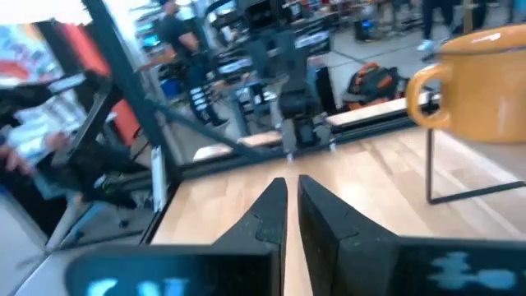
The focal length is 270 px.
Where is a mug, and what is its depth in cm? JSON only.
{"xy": [479, 71], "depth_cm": 23.8}
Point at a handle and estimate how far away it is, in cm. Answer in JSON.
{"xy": [437, 71], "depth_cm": 27.0}
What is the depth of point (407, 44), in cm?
437.4
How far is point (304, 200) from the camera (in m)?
0.087
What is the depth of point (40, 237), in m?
2.356
